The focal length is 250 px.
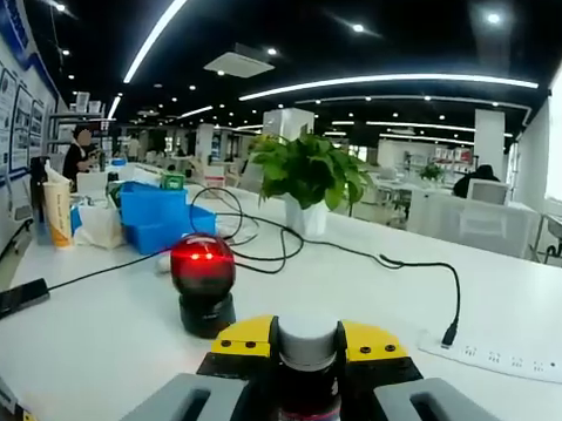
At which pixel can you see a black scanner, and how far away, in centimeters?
[202, 284], 29.2 centimeters

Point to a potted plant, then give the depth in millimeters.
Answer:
[309, 175], 683 millimeters

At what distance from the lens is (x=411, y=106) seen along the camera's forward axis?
419.8 cm

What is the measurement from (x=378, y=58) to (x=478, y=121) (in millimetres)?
2543

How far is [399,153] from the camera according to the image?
439.8cm

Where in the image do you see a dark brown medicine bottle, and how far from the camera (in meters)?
[309, 395], 0.090 meters

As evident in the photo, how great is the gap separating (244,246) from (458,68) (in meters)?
3.961

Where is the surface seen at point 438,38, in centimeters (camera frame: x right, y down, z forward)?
(188.7, -217.9, 206.0)

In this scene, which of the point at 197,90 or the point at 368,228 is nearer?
the point at 368,228

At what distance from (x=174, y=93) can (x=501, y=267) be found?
645.8 centimetres

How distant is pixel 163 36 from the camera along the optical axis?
2864 mm

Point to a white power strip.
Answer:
(499, 362)

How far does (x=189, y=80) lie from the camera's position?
4.628 m

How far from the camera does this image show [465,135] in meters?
3.945

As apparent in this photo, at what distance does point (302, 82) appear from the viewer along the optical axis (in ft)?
14.134

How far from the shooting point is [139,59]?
3.179 meters

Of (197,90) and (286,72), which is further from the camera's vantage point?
(197,90)

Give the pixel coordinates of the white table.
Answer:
[105, 346]

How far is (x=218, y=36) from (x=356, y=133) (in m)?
3.019

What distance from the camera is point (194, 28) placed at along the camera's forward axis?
2.723 metres

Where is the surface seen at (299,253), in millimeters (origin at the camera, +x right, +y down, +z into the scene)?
(47, 113, 634)

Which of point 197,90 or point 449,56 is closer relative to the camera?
point 449,56
